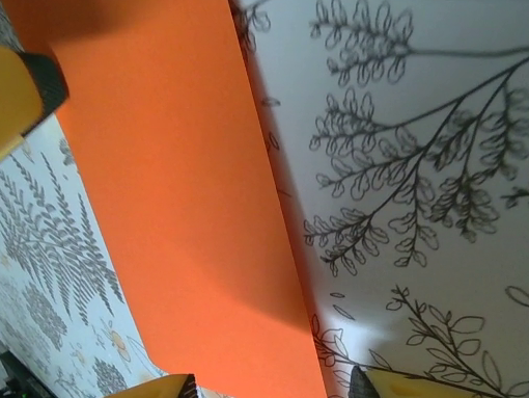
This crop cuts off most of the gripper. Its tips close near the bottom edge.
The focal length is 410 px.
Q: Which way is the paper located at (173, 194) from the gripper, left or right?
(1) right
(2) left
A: (2) left
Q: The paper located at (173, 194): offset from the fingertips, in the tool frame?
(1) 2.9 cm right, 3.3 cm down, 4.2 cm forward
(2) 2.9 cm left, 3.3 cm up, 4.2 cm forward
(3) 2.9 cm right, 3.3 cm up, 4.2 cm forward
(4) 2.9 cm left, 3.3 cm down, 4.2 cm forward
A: (2) 2.9 cm left, 3.3 cm up, 4.2 cm forward
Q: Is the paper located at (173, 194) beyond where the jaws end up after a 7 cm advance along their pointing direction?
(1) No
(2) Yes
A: (1) No
